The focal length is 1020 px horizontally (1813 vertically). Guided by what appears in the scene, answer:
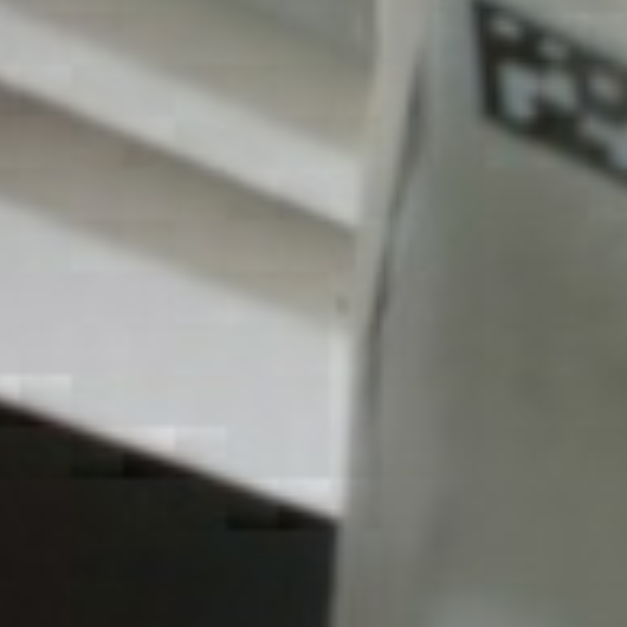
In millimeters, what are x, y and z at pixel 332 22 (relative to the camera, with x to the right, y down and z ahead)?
(3, -29, 181)

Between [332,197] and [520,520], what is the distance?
11.3cm

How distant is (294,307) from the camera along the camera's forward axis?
16.1 centimetres

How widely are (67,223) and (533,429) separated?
0.361 ft

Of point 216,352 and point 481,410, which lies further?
point 216,352

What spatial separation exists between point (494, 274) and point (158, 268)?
9.5 centimetres

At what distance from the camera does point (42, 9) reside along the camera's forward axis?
0.552ft

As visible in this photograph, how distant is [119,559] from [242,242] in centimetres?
6.9

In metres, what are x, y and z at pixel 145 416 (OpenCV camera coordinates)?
(-0.027, 0.009, 0.166)

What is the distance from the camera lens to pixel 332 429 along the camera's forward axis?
0.542 feet

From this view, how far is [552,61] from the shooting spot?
0.101 meters

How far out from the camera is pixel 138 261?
0.160 metres

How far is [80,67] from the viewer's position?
16.7 cm

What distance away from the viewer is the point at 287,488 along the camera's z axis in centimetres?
16.9

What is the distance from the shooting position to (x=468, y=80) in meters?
0.092

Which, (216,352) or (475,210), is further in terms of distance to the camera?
(216,352)

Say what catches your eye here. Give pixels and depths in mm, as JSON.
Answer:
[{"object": "leg", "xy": [565, 520], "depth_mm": 58}]

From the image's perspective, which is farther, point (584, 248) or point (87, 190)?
point (87, 190)
